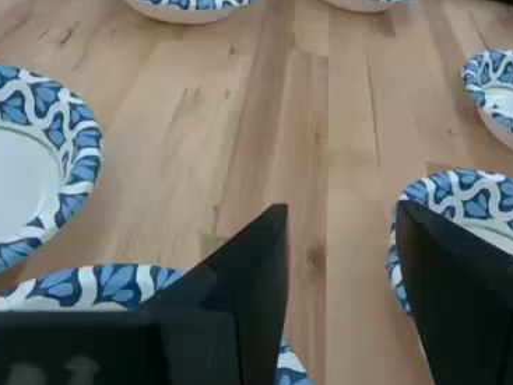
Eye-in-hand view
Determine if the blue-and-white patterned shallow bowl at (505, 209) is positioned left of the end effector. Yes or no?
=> no
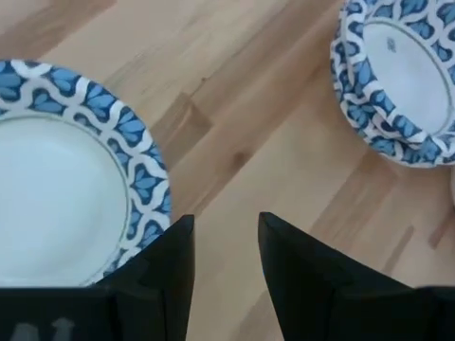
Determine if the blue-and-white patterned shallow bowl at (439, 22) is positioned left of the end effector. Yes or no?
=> no
